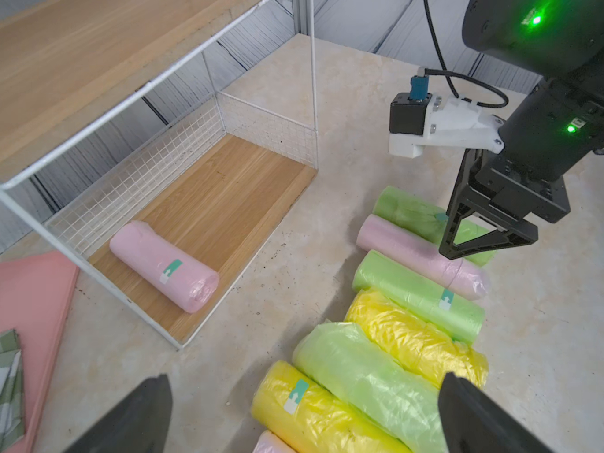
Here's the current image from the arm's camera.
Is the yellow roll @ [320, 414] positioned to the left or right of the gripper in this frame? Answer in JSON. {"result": "right"}
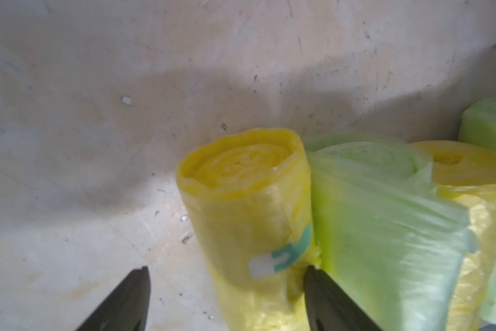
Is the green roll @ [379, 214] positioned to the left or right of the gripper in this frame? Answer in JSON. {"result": "right"}
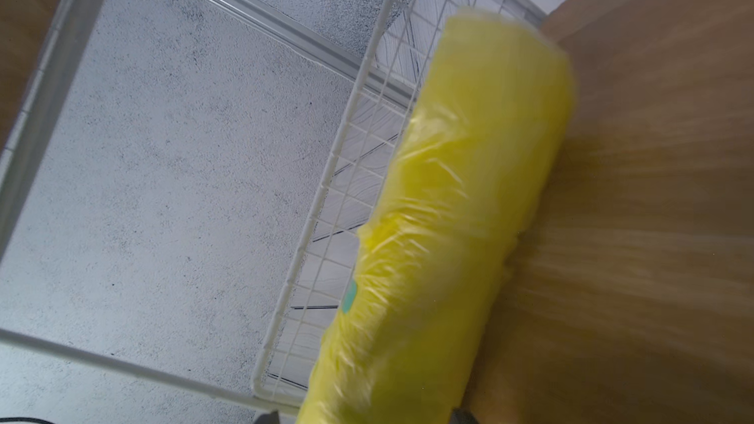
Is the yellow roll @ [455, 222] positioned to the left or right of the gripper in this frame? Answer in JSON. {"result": "right"}
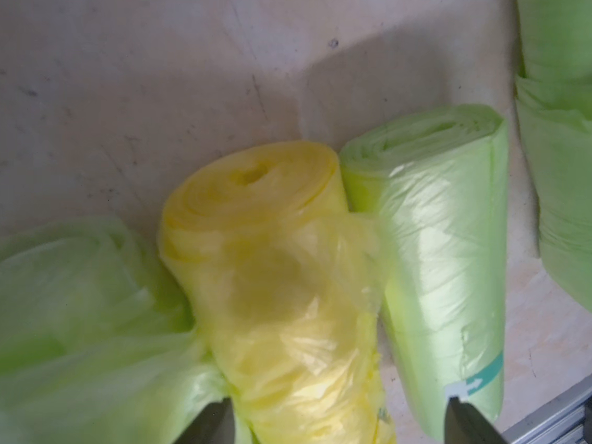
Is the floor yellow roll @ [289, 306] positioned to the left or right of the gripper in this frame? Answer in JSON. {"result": "left"}
